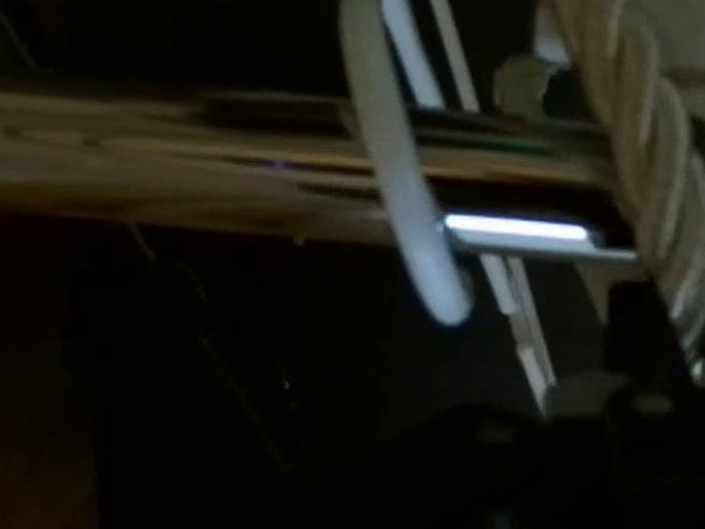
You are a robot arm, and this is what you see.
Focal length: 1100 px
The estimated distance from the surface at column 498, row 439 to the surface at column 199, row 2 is 45.1 cm.
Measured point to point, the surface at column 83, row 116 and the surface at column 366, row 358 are 50.9 cm apart.
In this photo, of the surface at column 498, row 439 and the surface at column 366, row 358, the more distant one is the surface at column 366, row 358.
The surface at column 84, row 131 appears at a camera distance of 15.6 cm.
